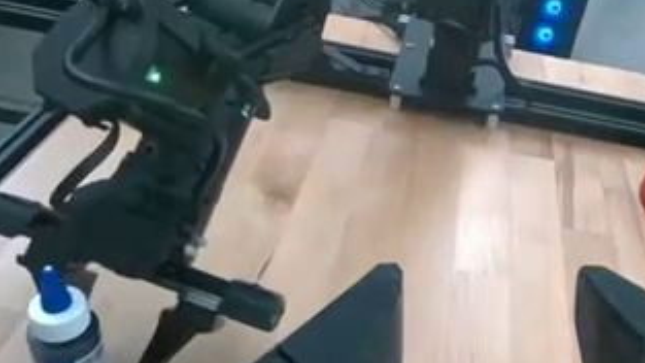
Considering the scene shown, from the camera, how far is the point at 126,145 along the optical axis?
64.4 centimetres

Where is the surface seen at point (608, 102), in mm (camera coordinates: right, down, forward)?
(333, -93, 742)

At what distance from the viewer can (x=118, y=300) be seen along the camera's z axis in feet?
1.62

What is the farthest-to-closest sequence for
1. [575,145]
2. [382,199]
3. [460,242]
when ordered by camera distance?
[575,145]
[382,199]
[460,242]

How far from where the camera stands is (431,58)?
2.369ft

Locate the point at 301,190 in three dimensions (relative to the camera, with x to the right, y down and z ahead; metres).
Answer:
(-0.016, 0.008, 0.605)

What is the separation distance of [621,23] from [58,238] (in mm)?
3353

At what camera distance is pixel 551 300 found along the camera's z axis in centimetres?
51.4

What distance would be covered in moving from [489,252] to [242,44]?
28.9 centimetres

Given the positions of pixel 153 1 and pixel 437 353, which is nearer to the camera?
pixel 153 1

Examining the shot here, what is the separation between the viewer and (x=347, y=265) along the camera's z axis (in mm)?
533

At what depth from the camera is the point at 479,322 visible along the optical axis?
491 millimetres

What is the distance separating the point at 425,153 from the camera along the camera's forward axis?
0.67 meters

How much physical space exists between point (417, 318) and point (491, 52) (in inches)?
14.49

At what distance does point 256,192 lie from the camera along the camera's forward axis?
60.0cm

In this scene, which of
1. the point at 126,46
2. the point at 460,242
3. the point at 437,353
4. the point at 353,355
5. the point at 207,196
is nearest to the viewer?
the point at 353,355

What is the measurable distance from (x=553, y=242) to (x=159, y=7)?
385 millimetres

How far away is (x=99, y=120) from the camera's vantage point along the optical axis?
0.35 meters

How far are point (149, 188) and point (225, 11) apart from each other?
4.12 inches

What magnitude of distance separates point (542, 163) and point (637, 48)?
2692 millimetres

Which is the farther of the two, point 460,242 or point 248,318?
point 460,242

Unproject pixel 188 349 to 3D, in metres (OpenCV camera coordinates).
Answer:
(-0.087, 0.112, 0.462)
